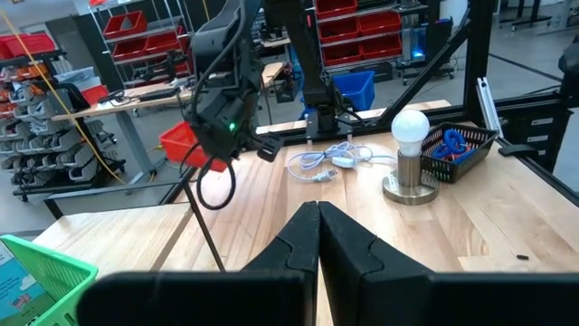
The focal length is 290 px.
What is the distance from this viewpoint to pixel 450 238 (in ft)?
1.39

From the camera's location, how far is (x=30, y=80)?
7.729ft

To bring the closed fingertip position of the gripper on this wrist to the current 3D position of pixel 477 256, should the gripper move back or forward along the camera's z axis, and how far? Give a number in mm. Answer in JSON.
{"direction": "forward", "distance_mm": 279}

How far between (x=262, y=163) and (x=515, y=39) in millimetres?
5532

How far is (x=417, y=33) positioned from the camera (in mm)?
3788

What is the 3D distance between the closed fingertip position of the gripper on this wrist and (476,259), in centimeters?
37.7

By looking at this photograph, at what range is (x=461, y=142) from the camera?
56.1 cm

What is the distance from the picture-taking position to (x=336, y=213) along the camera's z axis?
0.304 ft

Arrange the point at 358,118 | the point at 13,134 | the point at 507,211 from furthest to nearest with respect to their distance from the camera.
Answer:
1. the point at 13,134
2. the point at 358,118
3. the point at 507,211

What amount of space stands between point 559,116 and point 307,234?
91.3cm

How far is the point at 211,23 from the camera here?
1.380ft

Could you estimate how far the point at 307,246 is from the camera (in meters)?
0.07

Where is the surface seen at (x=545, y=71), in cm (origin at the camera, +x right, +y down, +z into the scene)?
(271.3, -100.6, 310.7)

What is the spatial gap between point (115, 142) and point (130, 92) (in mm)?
1175

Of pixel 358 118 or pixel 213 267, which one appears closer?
pixel 213 267

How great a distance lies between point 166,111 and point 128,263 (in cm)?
484.1

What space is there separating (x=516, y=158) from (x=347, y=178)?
0.33 meters

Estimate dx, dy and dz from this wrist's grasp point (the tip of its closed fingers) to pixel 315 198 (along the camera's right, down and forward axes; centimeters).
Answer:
(3.6, 4.5, 46.7)

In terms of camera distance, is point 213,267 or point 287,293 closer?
point 287,293

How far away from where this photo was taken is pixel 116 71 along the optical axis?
4.98m

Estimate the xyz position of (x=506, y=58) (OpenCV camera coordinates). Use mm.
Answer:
(2787, -1397, 3769)

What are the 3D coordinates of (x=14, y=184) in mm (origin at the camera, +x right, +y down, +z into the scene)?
(-2847, 189, 2981)

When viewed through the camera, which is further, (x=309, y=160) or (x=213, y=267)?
(x=309, y=160)

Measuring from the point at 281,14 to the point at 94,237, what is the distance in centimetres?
50.3

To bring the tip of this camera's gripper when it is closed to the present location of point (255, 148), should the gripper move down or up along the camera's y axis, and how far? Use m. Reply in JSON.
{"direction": "up", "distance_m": 0.051}

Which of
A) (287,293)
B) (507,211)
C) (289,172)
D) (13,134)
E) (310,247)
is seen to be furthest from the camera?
(13,134)

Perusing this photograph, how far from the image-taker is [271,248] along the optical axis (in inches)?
2.74
